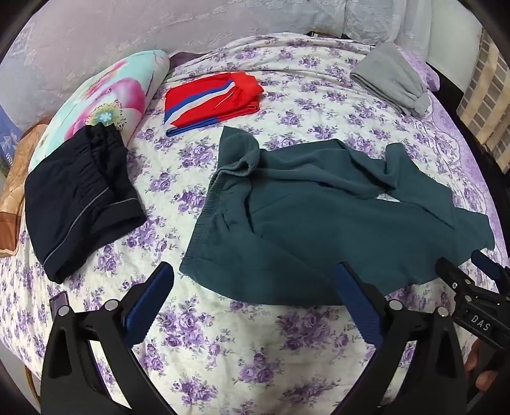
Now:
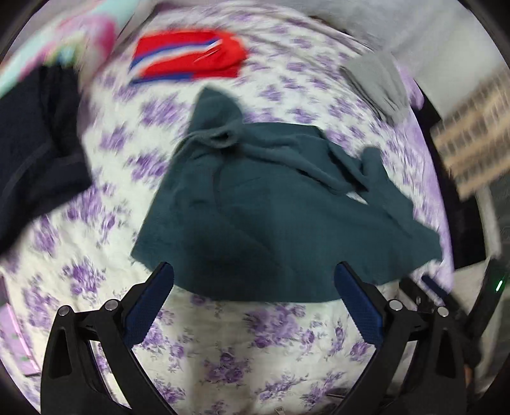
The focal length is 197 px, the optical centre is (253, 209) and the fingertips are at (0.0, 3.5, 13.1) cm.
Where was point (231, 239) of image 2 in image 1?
[263, 252]
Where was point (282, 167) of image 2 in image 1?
[305, 183]
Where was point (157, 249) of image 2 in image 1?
[200, 263]
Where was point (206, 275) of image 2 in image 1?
[242, 283]
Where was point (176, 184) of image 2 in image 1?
[213, 211]
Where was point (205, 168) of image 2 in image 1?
[236, 195]
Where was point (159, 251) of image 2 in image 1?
[202, 265]
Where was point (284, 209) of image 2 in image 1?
[311, 220]
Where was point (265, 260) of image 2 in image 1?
[294, 266]
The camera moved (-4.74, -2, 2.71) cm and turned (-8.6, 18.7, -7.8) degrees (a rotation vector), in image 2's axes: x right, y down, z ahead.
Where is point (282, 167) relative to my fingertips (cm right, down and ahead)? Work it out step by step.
Match in image 1: (305, 183)
Lens distortion: small
Without the rotation = (305, 183) rotated by (8.6, -18.7, 7.8) degrees = (245, 156)
Shift in x = 245 - 282 = -37 px
Pixels from centre = 245 - 253 = -8 px
Depth = (focal length * move right - pixels from centre * move ahead) / shift = (197 * (-4.74) - (-8) * 2.71) / (-37) = (-933.78 - (-21.68)) / (-37) = -912.1 / (-37) = 24.7 cm
Right of the camera ~ 3.7 cm
Down from the camera ~ -5.4 cm
From the fingertips = (right, down, depth) - fingertips = (3.7, -5.4, 24.7) - (0.0, 3.5, 13.1) = (3.7, -8.9, 11.6) cm
Is that point where the fingertips would close? no
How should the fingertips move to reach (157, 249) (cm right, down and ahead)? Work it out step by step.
Match in image 1: (200, 263)
Lens distortion: too large to triangulate
Depth ~ 17.8 cm
Right of the camera ~ -9.5 cm
Down from the camera ~ 4.0 cm
From the fingertips = (right, down, depth) - fingertips = (-9.5, 4.0, 17.8) - (0.0, 3.5, 13.1) = (-9.5, 0.5, 4.7) cm
Is that point where the fingertips would close? no
